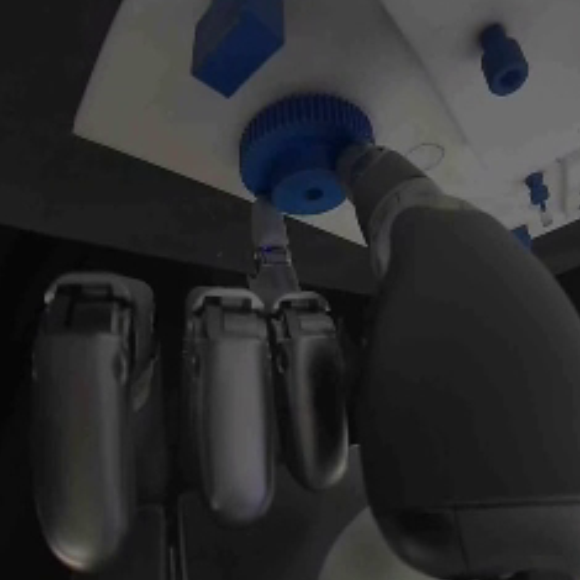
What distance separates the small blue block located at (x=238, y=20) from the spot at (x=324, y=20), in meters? about 0.041 m
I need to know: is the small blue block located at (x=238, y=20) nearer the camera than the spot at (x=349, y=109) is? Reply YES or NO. YES
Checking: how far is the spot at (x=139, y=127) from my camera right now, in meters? about 0.123 m
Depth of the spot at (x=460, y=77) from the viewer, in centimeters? about 9.2 cm
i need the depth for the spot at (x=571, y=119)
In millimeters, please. about 110 mm
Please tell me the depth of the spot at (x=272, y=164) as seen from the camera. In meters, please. about 0.136 m
